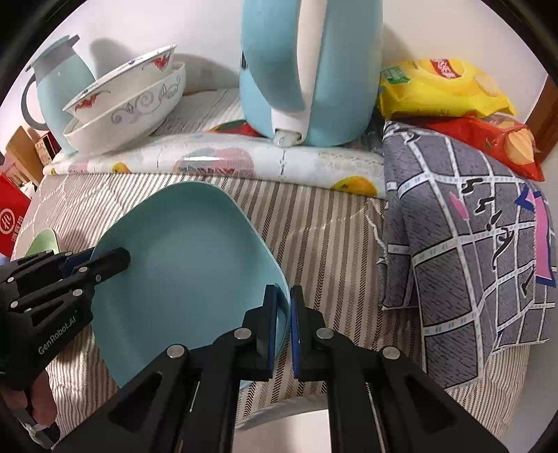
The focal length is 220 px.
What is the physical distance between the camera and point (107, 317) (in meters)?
0.12

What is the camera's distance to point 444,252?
3.69 inches

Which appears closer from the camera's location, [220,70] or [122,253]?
[122,253]

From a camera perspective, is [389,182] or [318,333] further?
[389,182]

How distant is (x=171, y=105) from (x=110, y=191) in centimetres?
12.9

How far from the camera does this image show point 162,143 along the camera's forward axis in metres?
0.19

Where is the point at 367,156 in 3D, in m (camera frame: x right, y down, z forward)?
(0.071, -0.068, 0.162)

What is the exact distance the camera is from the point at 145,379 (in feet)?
0.16

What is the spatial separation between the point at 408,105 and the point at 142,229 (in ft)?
0.90

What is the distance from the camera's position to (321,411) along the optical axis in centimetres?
6.4

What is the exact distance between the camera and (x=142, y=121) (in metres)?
0.18

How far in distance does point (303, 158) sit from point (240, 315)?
124 millimetres

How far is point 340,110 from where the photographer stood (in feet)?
0.51

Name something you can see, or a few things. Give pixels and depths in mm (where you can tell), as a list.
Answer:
- green plate (43, 240)
- stacked bowls (132, 111): 154 mm

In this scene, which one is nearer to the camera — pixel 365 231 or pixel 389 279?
pixel 389 279

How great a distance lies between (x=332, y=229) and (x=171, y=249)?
0.13 m

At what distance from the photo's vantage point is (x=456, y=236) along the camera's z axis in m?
0.09

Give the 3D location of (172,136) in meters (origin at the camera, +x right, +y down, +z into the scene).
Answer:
(-0.129, -0.117, 0.205)
